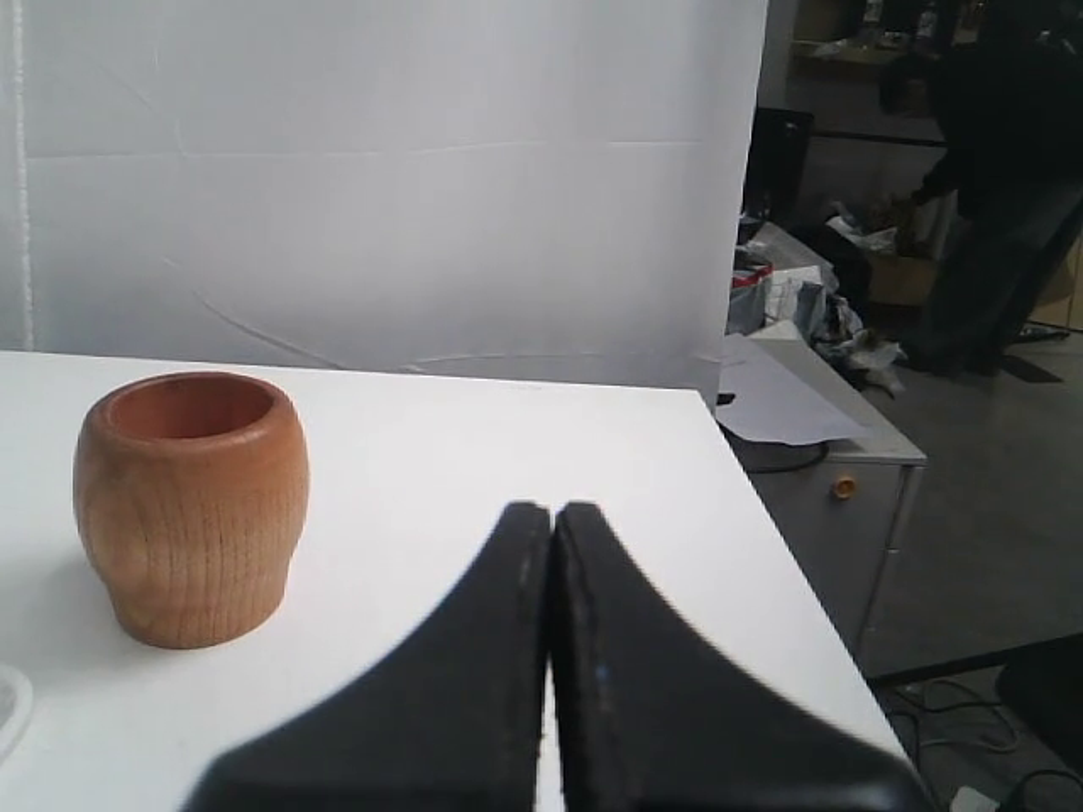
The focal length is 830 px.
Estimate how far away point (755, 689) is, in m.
0.070
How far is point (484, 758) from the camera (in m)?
0.056
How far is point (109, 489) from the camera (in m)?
0.366
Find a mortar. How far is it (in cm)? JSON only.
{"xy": [192, 504], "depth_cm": 36.6}
